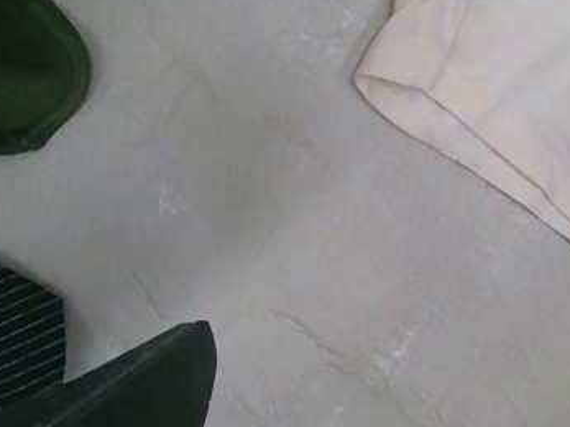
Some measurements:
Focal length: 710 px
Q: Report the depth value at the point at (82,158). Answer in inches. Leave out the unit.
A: 11.6
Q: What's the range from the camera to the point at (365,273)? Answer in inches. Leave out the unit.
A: 12.0
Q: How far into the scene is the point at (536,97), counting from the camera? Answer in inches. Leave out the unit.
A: 11.5
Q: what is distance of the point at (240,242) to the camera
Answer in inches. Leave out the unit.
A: 11.9
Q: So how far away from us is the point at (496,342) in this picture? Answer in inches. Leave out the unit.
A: 12.2
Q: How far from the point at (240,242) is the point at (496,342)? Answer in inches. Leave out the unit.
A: 4.8
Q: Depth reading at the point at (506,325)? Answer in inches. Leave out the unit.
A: 12.2
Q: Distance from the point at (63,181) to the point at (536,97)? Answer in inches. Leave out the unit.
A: 7.6
